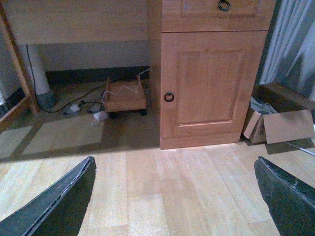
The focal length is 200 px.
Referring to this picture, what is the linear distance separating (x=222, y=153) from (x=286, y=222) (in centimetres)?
90.6

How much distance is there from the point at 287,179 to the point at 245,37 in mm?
804

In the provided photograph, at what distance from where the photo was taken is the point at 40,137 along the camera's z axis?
3.545 feet

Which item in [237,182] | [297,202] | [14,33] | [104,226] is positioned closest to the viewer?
[297,202]

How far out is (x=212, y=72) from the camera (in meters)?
0.800

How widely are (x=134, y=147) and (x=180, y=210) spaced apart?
40.5 cm

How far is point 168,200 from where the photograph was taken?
0.719m

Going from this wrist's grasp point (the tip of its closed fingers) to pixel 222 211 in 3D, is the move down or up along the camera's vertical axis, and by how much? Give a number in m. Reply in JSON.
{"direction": "down", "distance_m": 0.294}

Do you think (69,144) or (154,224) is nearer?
(154,224)

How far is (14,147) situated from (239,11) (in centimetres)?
121.5

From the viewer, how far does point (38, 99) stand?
1.371m

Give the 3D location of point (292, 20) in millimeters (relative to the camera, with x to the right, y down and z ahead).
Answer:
(729, -540, 1053)

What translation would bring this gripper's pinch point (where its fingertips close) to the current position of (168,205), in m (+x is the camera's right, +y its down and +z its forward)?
(0.031, 0.284, 0.599)

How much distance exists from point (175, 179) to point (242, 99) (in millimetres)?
462

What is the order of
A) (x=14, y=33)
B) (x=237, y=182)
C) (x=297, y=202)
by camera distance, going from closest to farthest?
(x=297, y=202) → (x=237, y=182) → (x=14, y=33)

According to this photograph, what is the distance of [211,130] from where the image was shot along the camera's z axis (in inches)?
36.75

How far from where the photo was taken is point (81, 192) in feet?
0.275

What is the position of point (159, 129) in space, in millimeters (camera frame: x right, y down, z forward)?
(10, 44, 944)

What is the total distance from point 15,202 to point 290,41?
1537mm

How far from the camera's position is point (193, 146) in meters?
0.963

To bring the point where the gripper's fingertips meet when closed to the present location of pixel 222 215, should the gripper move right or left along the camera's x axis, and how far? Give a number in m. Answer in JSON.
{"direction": "right", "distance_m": 0.211}

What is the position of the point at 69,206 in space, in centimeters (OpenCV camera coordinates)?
(-3.4, 3.4, 7.6)

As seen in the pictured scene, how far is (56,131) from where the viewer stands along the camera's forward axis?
1.131m

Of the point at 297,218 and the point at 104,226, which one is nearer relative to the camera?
the point at 297,218

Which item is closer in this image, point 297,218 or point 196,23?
point 297,218

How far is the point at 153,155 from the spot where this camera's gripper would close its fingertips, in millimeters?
846

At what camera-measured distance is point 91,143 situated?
1028mm
